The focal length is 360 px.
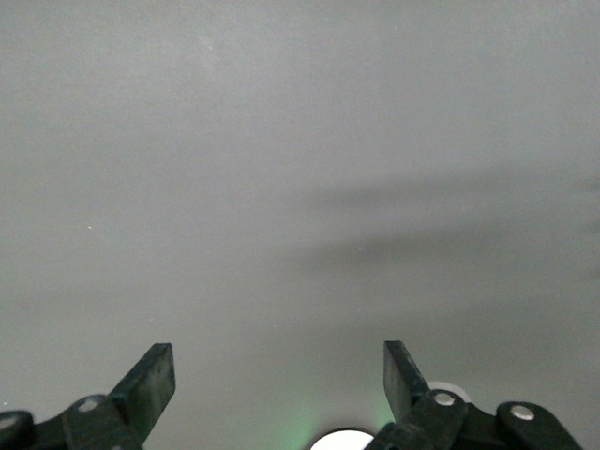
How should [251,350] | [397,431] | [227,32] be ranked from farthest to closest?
[251,350] > [227,32] > [397,431]

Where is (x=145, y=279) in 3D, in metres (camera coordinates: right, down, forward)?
(-0.238, 0.077, 0.548)

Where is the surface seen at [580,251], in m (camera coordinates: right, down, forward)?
(0.415, 0.034, 0.538)

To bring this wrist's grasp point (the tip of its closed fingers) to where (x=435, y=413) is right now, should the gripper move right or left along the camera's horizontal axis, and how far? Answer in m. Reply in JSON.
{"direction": "right", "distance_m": 0.046}

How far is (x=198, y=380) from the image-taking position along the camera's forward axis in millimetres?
606

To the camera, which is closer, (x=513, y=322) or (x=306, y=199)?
(x=306, y=199)

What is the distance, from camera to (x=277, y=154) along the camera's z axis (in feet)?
1.613

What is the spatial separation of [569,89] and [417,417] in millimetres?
538

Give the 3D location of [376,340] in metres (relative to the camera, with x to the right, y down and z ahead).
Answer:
(0.118, 0.180, 0.583)

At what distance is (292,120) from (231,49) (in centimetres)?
11.4

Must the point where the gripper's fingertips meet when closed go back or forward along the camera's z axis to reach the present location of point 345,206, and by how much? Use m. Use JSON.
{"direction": "forward", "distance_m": 0.351}

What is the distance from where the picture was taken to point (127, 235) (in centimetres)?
52.7

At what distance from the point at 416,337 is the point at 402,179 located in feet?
0.853

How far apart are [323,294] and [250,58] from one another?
346mm

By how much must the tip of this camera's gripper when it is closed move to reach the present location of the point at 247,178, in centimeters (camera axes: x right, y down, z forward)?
(-6.7, -13.2, 33.7)

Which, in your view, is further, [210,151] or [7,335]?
[7,335]

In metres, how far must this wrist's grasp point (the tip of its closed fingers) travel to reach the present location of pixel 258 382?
0.488

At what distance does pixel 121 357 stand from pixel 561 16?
0.787 m

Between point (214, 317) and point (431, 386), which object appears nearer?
point (214, 317)

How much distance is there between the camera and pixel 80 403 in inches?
4.16

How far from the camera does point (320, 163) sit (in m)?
0.496

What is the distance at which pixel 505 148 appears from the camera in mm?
490

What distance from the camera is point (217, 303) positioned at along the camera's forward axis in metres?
0.562

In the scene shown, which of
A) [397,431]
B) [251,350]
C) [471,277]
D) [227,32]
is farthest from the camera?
[251,350]

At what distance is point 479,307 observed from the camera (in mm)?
566

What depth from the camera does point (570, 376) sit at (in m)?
0.606

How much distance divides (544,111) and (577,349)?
15.49 inches
